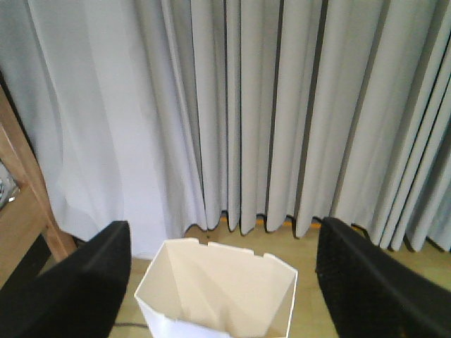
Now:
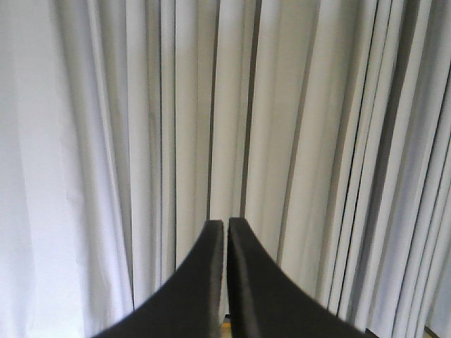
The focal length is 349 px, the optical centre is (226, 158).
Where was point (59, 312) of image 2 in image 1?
[143, 207]
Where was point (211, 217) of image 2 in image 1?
[276, 129]
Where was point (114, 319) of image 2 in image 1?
[188, 213]
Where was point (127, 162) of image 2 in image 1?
[193, 74]
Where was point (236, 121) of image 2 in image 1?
[307, 27]
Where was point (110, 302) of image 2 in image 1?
[184, 200]
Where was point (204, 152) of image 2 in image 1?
[270, 62]
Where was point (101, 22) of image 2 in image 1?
out of view
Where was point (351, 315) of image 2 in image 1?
[413, 223]
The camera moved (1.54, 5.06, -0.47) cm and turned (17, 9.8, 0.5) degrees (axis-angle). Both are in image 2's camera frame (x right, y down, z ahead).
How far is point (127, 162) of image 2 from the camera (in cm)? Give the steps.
In image 1: (193, 74)
Lens distortion: small
With the camera's turn undone = (193, 74) rotated by (-17, -9.8, -0.5) degrees = (132, 179)
Shift in y = 179 - 162 = 17 px
Pixels from centre = 179 - 158 = 21 px
Depth = (focal length * move down - pixels from centre * move ahead) / shift = (349 * 5.06 - 21 * (-0.47)) / 17 = (1765.94 - (-9.87)) / 17 = 1775.81 / 17 = 104.5 cm
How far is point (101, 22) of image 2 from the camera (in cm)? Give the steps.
In image 1: out of view, so can't triangulate
Estimated depth ≈ 89.7 cm
